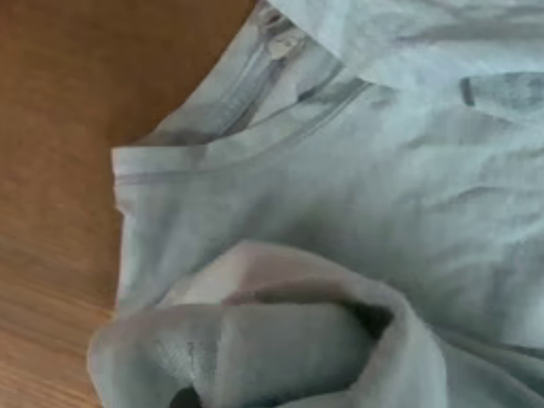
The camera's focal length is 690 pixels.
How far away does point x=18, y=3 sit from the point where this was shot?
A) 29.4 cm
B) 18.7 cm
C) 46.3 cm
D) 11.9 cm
A
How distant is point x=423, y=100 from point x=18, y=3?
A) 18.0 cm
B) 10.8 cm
A
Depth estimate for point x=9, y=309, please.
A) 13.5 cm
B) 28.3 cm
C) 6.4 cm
B
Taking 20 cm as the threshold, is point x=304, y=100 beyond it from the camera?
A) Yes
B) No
A
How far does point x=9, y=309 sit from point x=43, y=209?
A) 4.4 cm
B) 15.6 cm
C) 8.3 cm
A
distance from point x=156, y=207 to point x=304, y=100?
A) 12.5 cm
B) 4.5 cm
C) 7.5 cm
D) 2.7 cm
C
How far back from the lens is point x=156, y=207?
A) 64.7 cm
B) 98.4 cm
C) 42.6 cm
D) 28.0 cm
D
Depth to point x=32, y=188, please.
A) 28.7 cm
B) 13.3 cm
A
